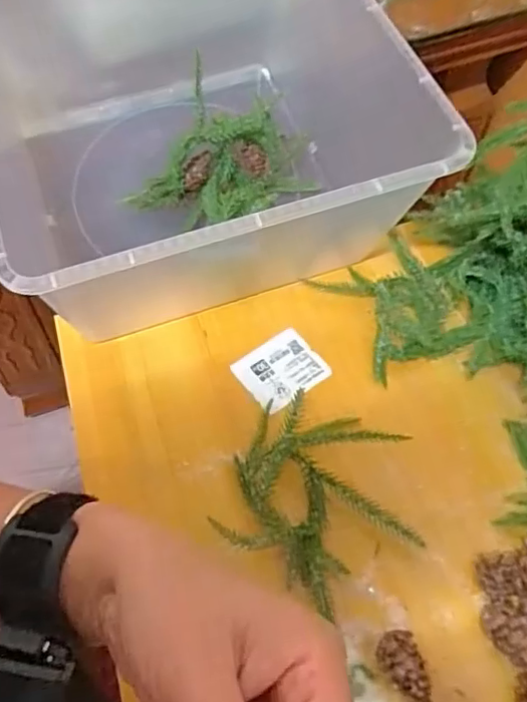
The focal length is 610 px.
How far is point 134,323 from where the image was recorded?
18.11 inches

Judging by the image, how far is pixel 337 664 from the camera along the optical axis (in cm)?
19.4

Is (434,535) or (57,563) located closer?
(57,563)

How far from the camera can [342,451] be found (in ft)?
1.342

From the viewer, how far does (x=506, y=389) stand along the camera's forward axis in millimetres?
443

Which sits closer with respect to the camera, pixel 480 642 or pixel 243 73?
pixel 480 642

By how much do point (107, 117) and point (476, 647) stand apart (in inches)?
19.82

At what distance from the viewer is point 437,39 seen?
65.0 centimetres

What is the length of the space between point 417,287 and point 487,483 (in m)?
0.150

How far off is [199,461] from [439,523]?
0.503 feet

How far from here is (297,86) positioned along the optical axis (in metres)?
0.600

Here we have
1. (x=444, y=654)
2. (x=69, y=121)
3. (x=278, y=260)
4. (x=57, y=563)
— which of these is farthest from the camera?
(x=69, y=121)

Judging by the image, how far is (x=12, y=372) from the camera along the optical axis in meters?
0.862

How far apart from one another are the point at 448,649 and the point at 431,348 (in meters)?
0.190

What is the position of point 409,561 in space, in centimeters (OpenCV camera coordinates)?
(8.4, 12.3, 38.3)

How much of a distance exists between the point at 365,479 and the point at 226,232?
0.183 metres

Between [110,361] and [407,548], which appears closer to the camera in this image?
[407,548]

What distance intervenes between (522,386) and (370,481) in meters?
0.130

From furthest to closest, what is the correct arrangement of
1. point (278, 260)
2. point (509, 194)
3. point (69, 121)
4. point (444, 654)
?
point (69, 121)
point (278, 260)
point (509, 194)
point (444, 654)

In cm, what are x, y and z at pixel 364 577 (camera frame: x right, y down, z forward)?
(5.7, 13.0, 37.5)

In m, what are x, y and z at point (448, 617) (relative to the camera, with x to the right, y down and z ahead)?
(0.102, 0.148, 0.369)

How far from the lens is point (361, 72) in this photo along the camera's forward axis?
574mm

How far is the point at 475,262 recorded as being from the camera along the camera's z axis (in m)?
0.460
